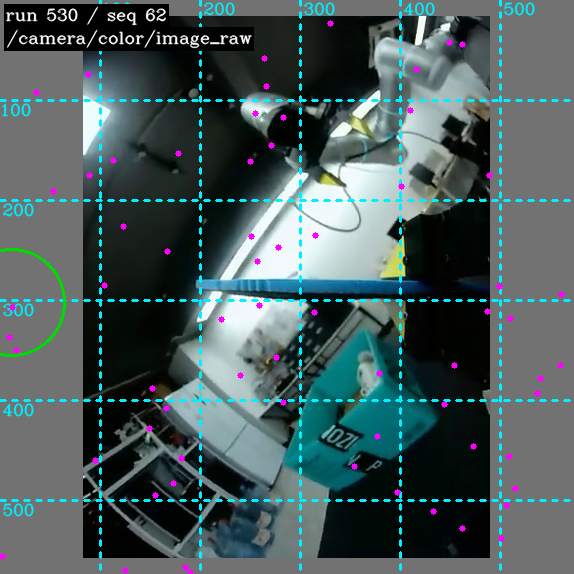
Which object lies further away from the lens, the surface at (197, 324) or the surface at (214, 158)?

Probably the surface at (197, 324).

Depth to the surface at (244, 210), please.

Approximately 10.5 feet.

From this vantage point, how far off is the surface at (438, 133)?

Maybe 8.0 feet.

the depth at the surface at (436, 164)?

8.3 feet from the camera.

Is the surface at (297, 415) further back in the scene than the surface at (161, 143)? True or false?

True

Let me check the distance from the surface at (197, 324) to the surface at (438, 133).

About 18.9 feet, straight-line.

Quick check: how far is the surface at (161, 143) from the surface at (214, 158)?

Approximately 2.9 feet.

